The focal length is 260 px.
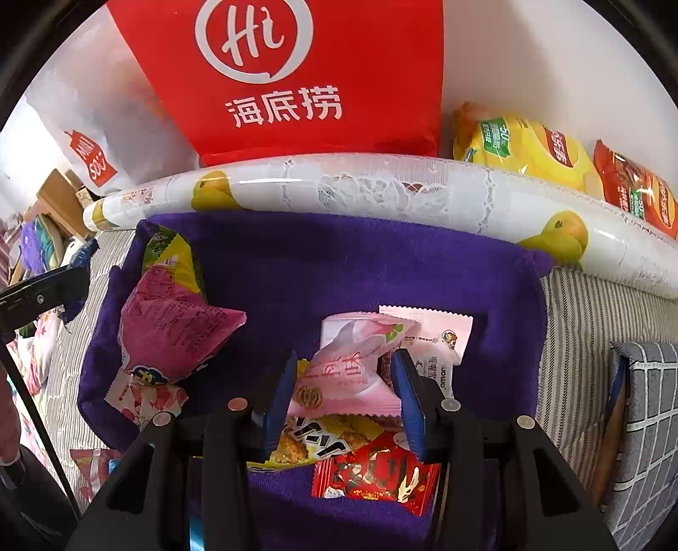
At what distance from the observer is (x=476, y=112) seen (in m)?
0.179

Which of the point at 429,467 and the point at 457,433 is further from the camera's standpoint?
the point at 429,467

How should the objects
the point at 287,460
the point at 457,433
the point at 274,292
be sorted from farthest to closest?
the point at 274,292, the point at 287,460, the point at 457,433

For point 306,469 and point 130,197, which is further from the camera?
point 130,197

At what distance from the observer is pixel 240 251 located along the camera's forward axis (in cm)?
19.5

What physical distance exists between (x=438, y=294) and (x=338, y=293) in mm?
65

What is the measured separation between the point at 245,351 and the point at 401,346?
105mm

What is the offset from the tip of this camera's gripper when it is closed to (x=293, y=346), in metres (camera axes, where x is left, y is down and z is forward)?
(0.034, 0.001, 0.035)

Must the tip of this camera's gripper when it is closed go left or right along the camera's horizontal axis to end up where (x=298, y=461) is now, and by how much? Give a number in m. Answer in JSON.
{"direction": "left", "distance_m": 0.022}

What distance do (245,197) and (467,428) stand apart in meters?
0.179

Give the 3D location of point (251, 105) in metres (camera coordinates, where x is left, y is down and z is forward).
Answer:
(0.069, -0.135, 0.149)

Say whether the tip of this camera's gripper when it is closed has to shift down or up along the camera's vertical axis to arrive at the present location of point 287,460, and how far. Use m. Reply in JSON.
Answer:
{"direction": "down", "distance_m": 0.041}

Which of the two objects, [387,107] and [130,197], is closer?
[387,107]

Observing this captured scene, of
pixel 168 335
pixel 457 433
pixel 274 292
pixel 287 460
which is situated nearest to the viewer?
pixel 457 433

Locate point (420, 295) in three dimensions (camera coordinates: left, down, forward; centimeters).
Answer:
(-4.7, 0.4, 15.7)

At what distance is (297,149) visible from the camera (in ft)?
0.601

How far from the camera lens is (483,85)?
0.176m

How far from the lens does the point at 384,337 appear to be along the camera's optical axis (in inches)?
4.95

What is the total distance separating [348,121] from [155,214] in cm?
19.4

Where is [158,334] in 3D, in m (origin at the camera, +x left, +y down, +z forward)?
(0.104, 0.026, 0.118)

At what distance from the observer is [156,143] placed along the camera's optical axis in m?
0.188

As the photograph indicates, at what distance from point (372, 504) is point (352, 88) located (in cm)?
24.6

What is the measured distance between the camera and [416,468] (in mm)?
101

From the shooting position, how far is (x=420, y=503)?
0.319 feet

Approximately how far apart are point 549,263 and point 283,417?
6.64 inches

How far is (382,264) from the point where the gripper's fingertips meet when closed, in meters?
0.067

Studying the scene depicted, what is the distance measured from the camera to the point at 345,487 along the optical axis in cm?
10.8
